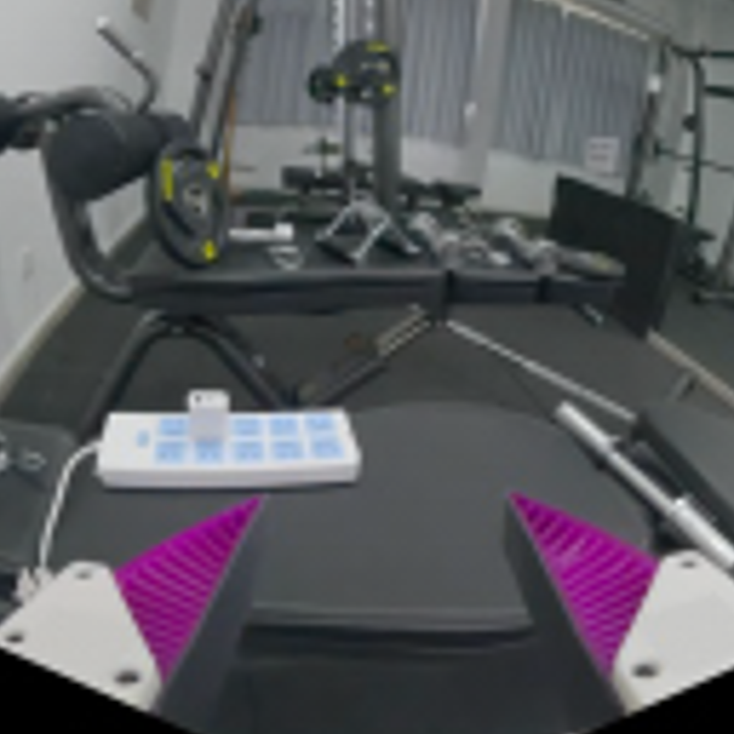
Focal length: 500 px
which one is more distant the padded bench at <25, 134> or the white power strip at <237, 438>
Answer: The more distant is the padded bench.
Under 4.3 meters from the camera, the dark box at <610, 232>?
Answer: yes
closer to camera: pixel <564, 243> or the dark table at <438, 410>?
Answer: The dark table at <438, 410> is in front.
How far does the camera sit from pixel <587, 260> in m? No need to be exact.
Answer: Around 1.2 meters.
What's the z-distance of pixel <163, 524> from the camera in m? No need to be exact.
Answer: Roughly 0.5 meters from the viewpoint.
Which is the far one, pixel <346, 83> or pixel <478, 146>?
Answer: Pixel <478, 146> sits farther back.
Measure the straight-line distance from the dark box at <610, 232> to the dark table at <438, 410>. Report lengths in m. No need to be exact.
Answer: ~2.5 meters
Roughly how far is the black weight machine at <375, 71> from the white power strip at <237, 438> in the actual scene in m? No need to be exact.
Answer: Roughly 1.9 meters.
